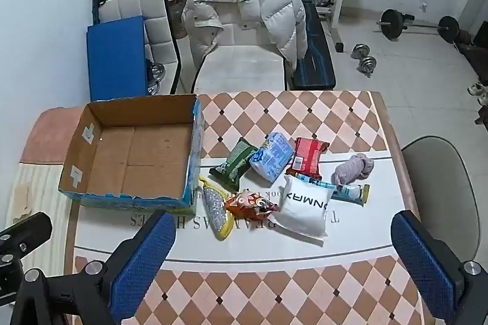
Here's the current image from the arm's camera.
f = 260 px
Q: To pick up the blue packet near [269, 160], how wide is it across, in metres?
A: 0.069 m
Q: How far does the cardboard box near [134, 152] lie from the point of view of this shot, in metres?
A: 0.591 m
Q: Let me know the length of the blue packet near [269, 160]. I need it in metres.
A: 0.100 m
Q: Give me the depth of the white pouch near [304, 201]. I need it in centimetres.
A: 50.5 cm
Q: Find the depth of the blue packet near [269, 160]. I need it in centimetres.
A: 55.9 cm
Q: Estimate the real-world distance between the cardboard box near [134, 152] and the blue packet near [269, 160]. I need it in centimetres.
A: 35.7 cm
